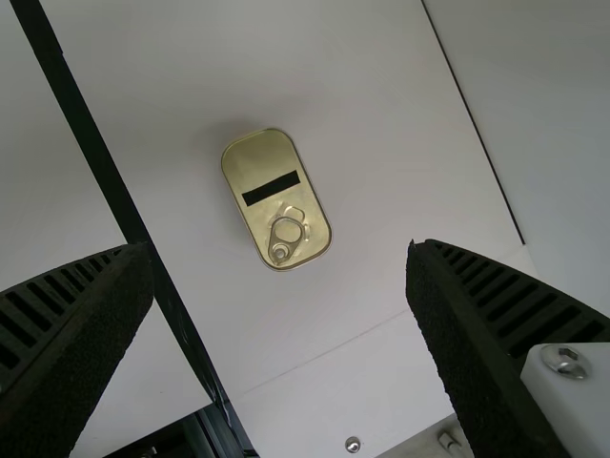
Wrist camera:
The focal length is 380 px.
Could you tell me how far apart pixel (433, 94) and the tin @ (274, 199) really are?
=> 7.2 in.
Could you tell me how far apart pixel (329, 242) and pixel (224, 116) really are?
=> 5.5 in.
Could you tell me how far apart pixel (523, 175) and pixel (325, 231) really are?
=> 7.2 in.
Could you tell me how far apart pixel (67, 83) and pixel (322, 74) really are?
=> 8.1 in.
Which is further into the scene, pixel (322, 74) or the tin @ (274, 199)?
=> Pixel (322, 74).
